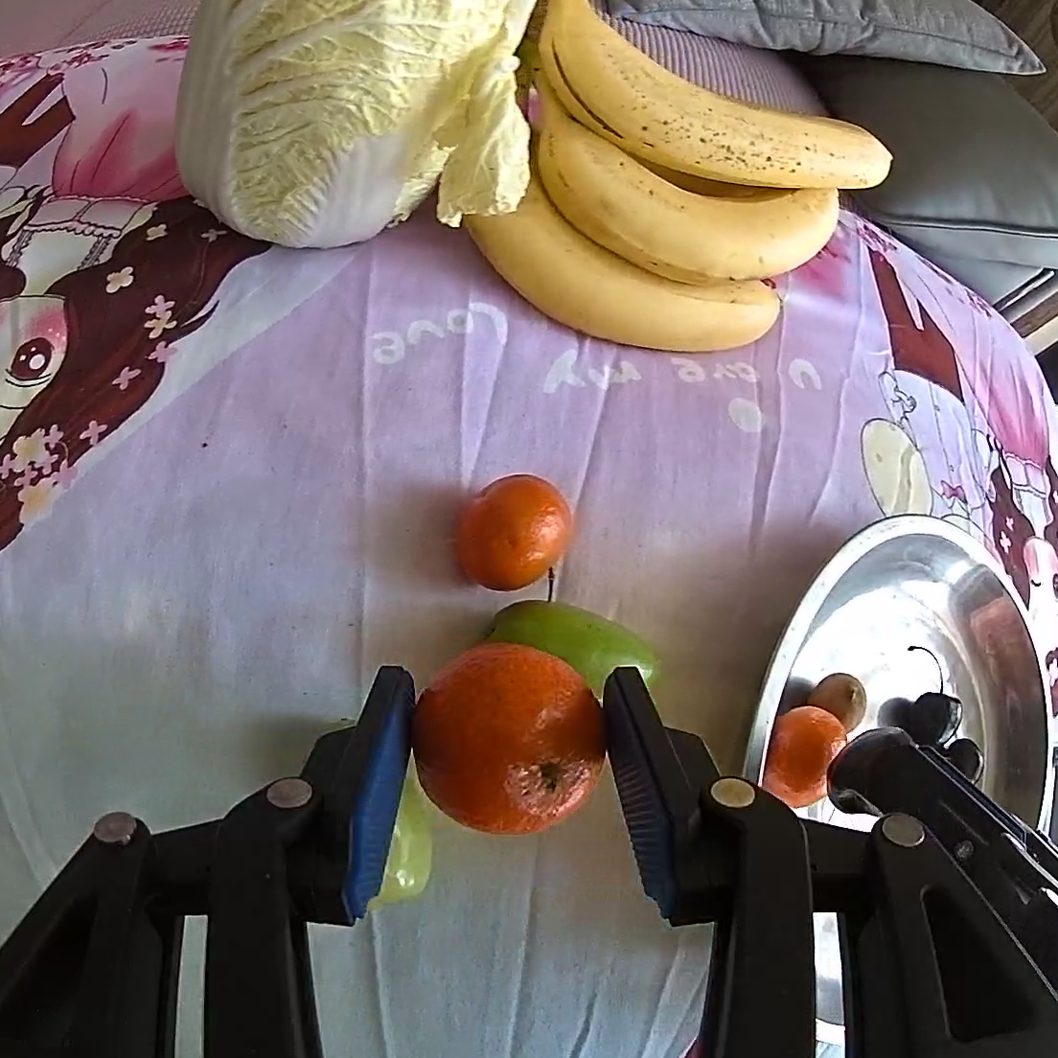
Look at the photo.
- If the image were rotated 180 degrees in its own plane, which side of the orange at x=508, y=742 would the tangerine at x=806, y=742 be on, right or left? Format: JSON
- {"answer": "left"}
- From the camera's perspective, is 'to the right of the green fruit at x=572, y=633' a wrong description of where the tangerine at x=806, y=742 is? Format: JSON
- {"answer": "no"}
- Would a gripper entering from the right border of the photo reach the steel bowl at x=908, y=582 sooner than one entering from the left border? Format: JSON
- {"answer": "yes"}
